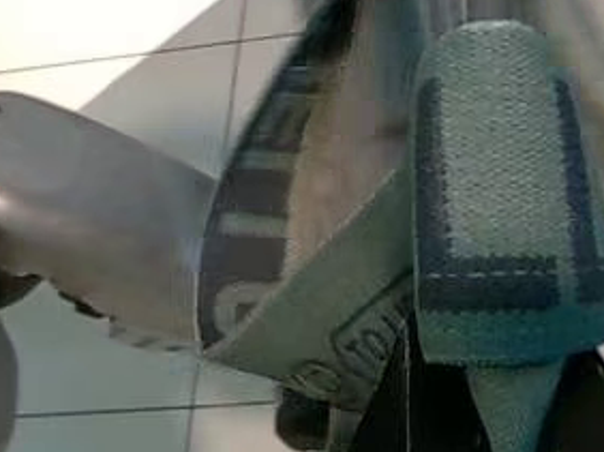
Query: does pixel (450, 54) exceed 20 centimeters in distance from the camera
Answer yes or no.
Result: no
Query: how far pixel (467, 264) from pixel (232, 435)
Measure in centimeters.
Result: 89.1 centimeters
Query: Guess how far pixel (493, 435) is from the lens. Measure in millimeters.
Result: 75 millimeters
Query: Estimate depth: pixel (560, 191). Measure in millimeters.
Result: 74 millimeters
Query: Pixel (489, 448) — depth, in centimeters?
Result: 7.5 centimeters
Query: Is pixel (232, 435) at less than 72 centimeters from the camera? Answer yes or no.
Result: no
